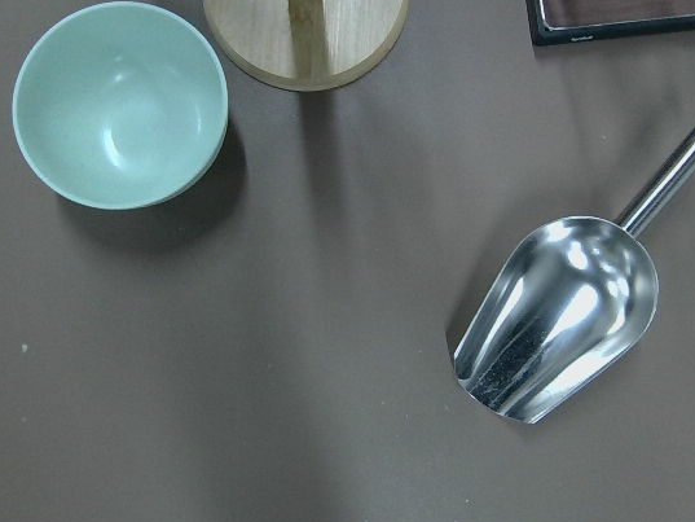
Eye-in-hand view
- How far into the scene is point [339, 71], counting from the camera? Round it.
- The z-distance from the camera to point [339, 71] is 43 cm.
- Is it more than 20 cm from the camera to point [531, 281]? True or false?
- True
- So how far away from us is point [475, 301] in this picture? Round it.
- Along the camera's viewing axis, point [475, 301] is 42 cm out.
- Find the distance between point [531, 281] and point [487, 92]. Round it.
- The segment joining point [531, 281] and point [487, 92] has a length of 14 cm.
